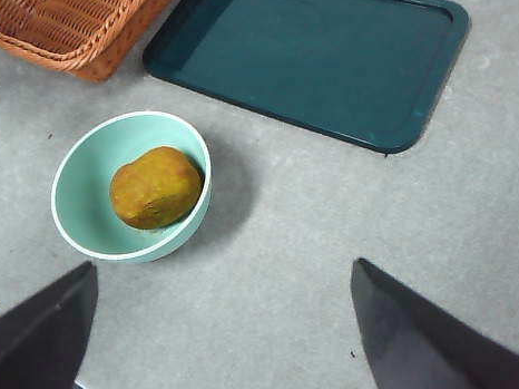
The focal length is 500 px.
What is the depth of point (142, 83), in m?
0.481
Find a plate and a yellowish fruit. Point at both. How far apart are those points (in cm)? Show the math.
Plate: at (304, 46), depth ≈ 45.5 cm
Yellowish fruit: at (156, 186), depth ≈ 36.5 cm
Offset in the image plane ≈ 17.2 cm
Depth offset = 45.5 − 36.5 = 9.0 cm
Distance = √(offset in the image plane² + depth offset²) = √(17.2² + 9.0²) = 19.4 cm
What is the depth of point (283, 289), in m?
0.354
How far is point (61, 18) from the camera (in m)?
0.542
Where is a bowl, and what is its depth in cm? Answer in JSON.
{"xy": [72, 213], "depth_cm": 37.5}
